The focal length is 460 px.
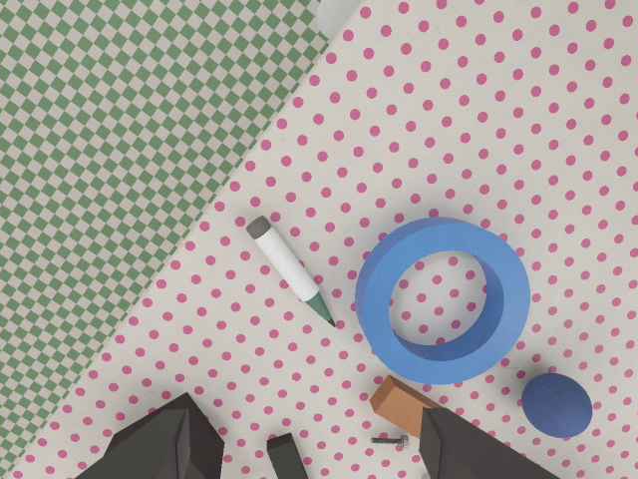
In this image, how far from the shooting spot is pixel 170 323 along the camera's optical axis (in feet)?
1.019

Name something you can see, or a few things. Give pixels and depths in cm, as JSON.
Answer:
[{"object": "block", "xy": [401, 404], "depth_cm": 32.7}, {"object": "bolt", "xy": [400, 441], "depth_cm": 34.6}, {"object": "ball", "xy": [556, 405], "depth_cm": 31.6}, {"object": "marker", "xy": [288, 265], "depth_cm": 29.6}]

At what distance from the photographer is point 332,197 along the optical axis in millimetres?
305

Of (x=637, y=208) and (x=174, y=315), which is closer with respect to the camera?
(x=174, y=315)

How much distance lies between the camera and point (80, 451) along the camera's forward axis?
0.324m

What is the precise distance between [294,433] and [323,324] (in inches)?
3.45

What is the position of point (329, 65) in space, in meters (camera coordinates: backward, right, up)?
(-0.286, 0.006, 0.107)

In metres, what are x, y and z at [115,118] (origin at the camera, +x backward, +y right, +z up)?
(-0.930, -0.424, 0.251)

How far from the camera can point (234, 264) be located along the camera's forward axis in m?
0.307

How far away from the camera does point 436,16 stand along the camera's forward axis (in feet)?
0.945

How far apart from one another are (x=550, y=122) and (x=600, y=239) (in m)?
0.091

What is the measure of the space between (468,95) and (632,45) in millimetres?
108

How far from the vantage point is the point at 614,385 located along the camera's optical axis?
0.363 meters

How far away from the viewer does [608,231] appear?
1.095ft

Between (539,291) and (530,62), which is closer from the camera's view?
(530,62)

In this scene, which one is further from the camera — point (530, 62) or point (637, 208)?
point (637, 208)

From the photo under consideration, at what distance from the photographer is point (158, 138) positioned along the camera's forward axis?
3.114 feet

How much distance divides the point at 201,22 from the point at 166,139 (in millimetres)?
243
